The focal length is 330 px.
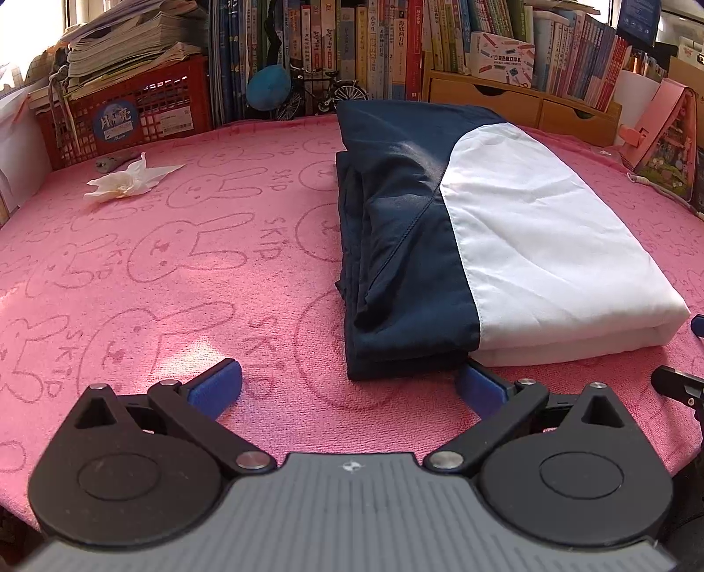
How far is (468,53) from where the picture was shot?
19.17 inches

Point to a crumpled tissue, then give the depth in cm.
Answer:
(128, 177), 29.9 cm

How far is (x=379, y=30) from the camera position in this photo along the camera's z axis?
436 millimetres

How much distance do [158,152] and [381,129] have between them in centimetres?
37.8

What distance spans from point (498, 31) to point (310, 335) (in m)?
0.68

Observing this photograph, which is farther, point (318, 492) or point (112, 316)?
point (112, 316)

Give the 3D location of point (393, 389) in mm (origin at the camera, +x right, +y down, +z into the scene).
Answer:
(20, 49, 149)

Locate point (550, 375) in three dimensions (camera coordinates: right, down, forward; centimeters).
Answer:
(10.9, 4.9, 15.0)

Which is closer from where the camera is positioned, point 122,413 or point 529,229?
point 122,413

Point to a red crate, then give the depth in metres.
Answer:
[128, 118], 0.416 metres

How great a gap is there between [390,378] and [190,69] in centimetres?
52.3

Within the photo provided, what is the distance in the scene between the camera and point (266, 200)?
0.909 feet

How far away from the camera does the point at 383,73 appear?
49.3cm

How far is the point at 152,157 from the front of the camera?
0.40m

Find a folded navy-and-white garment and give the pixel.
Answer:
(462,246)

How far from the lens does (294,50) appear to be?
1.452 ft

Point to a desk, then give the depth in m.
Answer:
(176, 272), 0.208 m

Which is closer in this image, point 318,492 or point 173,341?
point 318,492

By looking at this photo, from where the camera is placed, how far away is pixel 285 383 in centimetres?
15.0

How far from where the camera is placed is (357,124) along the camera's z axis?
0.24 m

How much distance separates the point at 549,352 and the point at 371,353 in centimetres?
9.7
